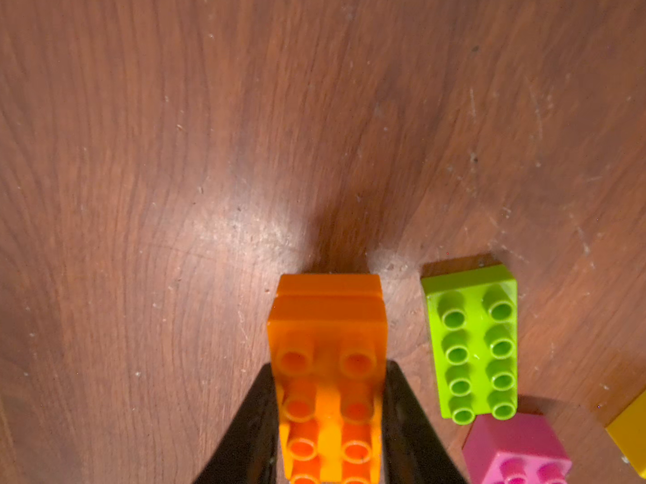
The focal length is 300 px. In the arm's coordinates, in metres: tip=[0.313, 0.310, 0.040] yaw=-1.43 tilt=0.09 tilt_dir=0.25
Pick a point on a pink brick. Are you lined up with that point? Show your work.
Pink brick: at (511, 451)
Spot straight below the gripper: (336, 382)
Gap right in the image: about 0.073 m
Gap up in the image: about -0.052 m
Image right, in the arm's axes = (cos(yaw), sin(yaw)) = (cos(-1.43), sin(-1.43)) = (0.140, -0.990)
Image up, in the arm's axes = (-sin(yaw), cos(yaw)) = (0.990, 0.140)
Move = gap right * image right + gap up * image up = 0.073 * (0.140, -0.990) + (-0.052) * (0.990, 0.140) = (-0.041, -0.080) m
Target = tip + move = (0.313, 0.310) + (-0.041, -0.080) = (0.272, 0.230) m
Length of the move = sqrt((-0.041)^2 + (-0.080)^2) = 0.090 m
Lined up (within 0.02 m)? 0.090 >= 0.02, so no
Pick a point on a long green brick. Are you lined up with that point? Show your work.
Long green brick: at (472, 297)
Spot straight below the gripper: (336, 382)
Gap right in the image: about 0.049 m
Gap up in the image: about 0.015 m
Image right, in the arm's axes = (cos(yaw), sin(yaw)) = (cos(-1.43), sin(-1.43)) = (0.140, -0.990)
Image up, in the arm's axes = (-sin(yaw), cos(yaw)) = (0.990, 0.140)
Move = gap right * image right + gap up * image up = 0.049 * (0.140, -0.990) + 0.015 * (0.990, 0.140) = (0.022, -0.046) m
Target = tip + move = (0.313, 0.310) + (0.022, -0.046) = (0.335, 0.264) m
Length of the move = sqrt(0.022^2 + (-0.046)^2) = 0.051 m
Lined up (within 0.02 m)? 0.051 >= 0.02, so no
